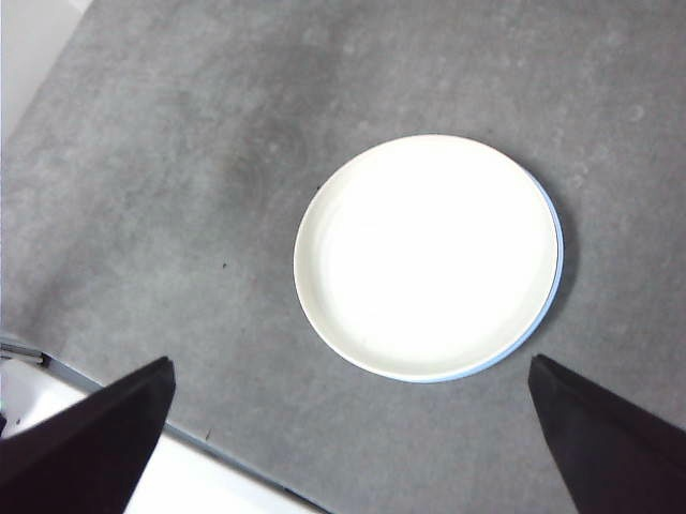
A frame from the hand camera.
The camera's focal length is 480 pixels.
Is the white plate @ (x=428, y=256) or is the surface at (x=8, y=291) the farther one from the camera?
surface at (x=8, y=291)
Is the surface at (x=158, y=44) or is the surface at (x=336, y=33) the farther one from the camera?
surface at (x=158, y=44)
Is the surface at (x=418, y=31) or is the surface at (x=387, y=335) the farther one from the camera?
surface at (x=418, y=31)
